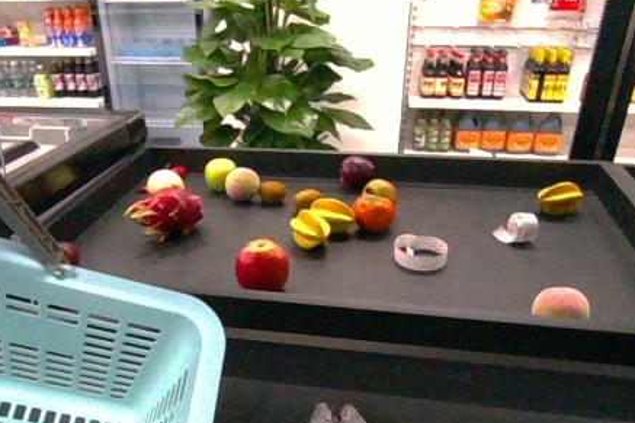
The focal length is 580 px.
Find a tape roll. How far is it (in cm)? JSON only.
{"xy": [423, 253], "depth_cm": 112.5}
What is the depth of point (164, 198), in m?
1.178
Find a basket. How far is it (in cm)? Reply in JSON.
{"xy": [38, 399], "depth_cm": 54.4}
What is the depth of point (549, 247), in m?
1.145
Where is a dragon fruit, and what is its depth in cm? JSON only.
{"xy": [172, 212], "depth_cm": 116.9}
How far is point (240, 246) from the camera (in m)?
1.168
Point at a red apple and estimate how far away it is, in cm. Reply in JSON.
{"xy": [262, 266], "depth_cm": 98.5}
